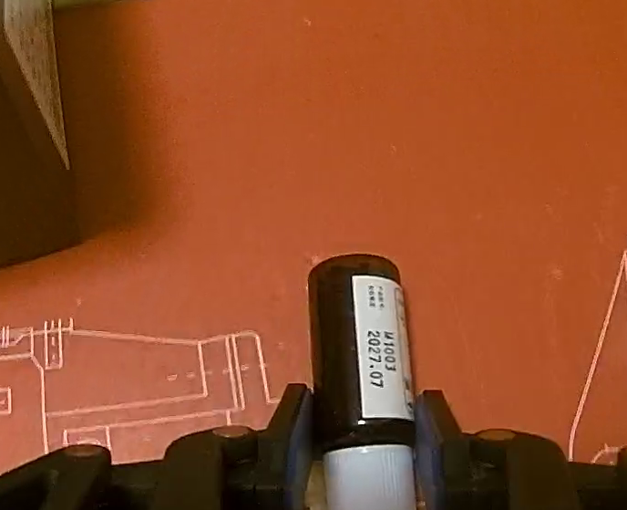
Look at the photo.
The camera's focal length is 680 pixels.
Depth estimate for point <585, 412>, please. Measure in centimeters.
approximately 17.4 centimeters
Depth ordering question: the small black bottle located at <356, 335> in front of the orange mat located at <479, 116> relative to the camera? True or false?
true
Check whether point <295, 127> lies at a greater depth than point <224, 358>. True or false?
true
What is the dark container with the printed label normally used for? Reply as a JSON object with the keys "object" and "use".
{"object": "small dark bottle", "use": "storing a small amount of a substance, such as a liquid"}
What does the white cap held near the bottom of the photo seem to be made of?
It seems to be made of plastic.
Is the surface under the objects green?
No, it's orange-red.
